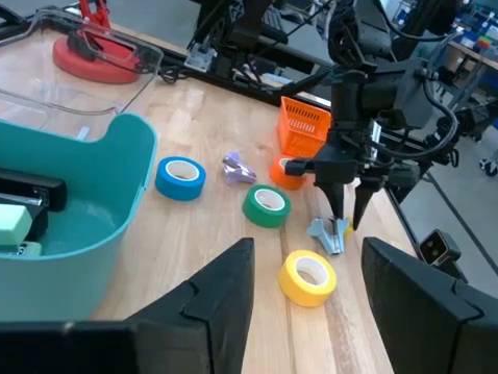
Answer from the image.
Robot gripper question: is the orange tape roll at pixel x=288, y=181 more than 11 inches from the fingertips in a straight line?
A: No
B: Yes

B

Going sideways, which direction moves the gripper away from the green tape at pixel x=267, y=205: right or left?
A: right
B: left

A

Will the fingertips go beyond the green tape at pixel x=267, y=205 if the gripper is pushed forward 20 inches?
A: No
B: Yes

B

